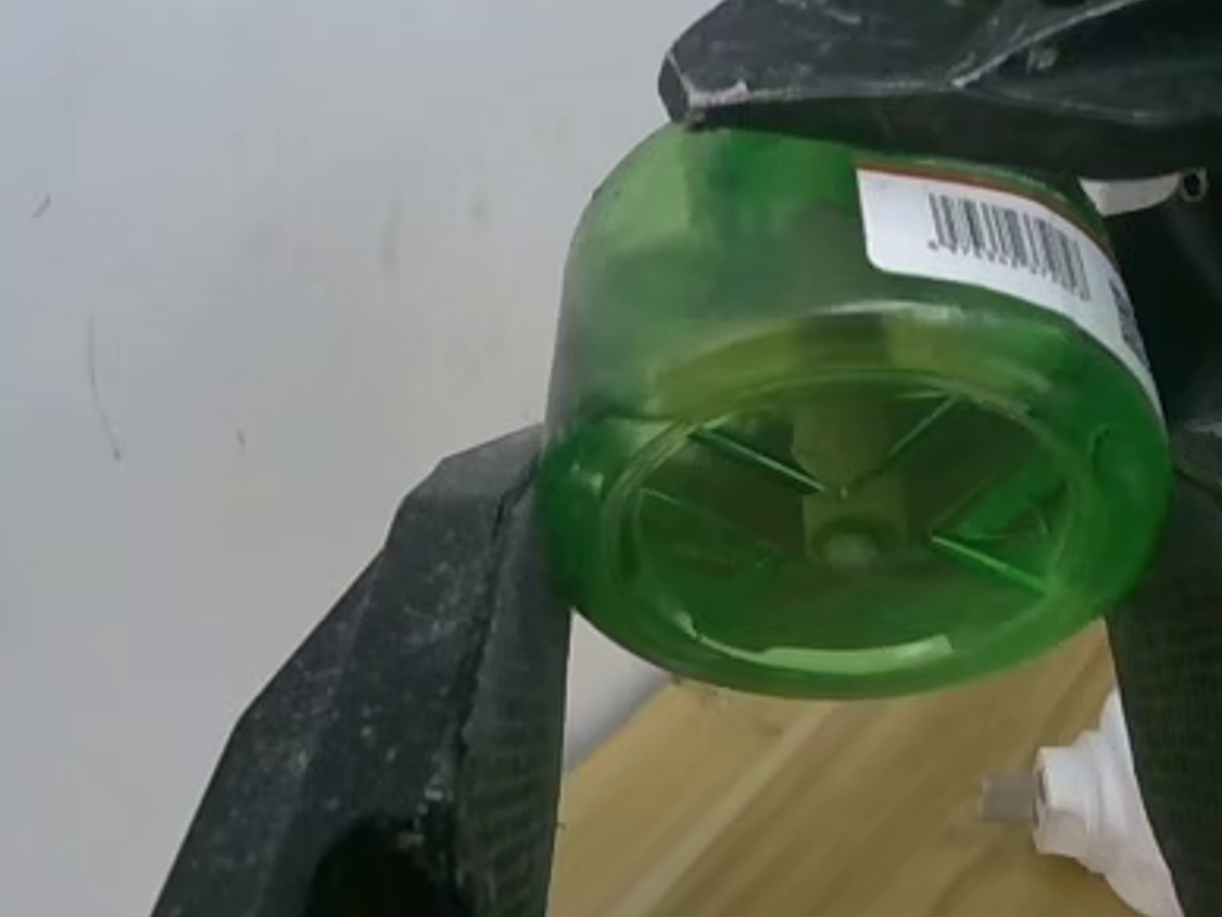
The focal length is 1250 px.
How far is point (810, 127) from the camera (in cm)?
8.3
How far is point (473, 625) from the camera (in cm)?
6.8
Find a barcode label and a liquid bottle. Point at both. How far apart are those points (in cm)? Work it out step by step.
Barcode label: pixel (996, 234), depth ≈ 8.1 cm
Liquid bottle: pixel (829, 464), depth ≈ 8.2 cm
Gap across the image ≈ 1.8 cm
Depth gap = 8.2 − 8.1 = 0.1 cm
Straight-line distance = √(gap across the image² + depth gap²) = √(1.8² + 0.1²) = 1.8 cm
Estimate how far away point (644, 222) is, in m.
0.087
